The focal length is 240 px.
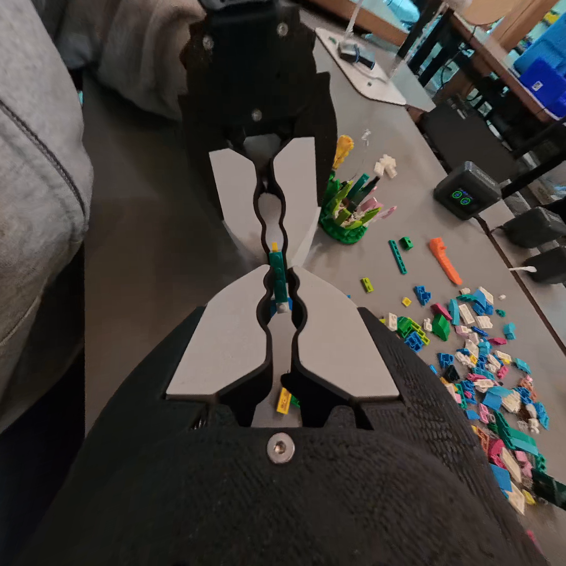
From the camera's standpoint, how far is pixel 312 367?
0.071 meters

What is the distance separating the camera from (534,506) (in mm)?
224

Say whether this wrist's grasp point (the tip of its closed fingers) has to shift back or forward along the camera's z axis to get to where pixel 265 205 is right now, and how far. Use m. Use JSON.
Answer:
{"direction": "forward", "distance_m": 0.106}

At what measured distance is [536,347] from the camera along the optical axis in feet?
1.119

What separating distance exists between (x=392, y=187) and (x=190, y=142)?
12.94 inches

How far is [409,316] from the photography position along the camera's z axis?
0.265 m

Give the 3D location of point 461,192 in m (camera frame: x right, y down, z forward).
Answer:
(0.288, -0.146, 0.384)

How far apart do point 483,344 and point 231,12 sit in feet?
1.224

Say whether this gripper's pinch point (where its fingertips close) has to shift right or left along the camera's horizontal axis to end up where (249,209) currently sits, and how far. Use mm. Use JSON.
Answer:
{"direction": "left", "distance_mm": 21}

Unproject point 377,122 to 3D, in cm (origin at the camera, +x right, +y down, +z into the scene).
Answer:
(18.0, -30.5, 45.1)

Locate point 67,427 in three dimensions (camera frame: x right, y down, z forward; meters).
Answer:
(-0.189, 0.127, 0.208)

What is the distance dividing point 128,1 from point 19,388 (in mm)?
290

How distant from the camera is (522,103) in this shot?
1280mm

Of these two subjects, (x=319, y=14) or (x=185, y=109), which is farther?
(x=319, y=14)

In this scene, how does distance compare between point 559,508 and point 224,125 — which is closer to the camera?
point 224,125

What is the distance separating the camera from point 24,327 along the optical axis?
11.8cm

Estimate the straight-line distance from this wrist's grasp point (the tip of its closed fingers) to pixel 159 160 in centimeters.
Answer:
17.5

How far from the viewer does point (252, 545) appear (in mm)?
38

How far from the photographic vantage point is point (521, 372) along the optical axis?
0.304m

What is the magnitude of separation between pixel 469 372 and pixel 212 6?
37.2cm

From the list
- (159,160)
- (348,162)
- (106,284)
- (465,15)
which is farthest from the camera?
(465,15)

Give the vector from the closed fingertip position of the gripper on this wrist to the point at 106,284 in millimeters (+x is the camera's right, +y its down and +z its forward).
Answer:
(-120, 9, 18)

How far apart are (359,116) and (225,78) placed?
0.393 m

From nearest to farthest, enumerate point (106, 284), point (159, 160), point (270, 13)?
point (270, 13), point (106, 284), point (159, 160)

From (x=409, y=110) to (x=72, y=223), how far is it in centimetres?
71.7

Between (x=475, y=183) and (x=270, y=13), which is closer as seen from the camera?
(x=270, y=13)

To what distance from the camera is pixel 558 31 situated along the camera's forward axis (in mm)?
1321
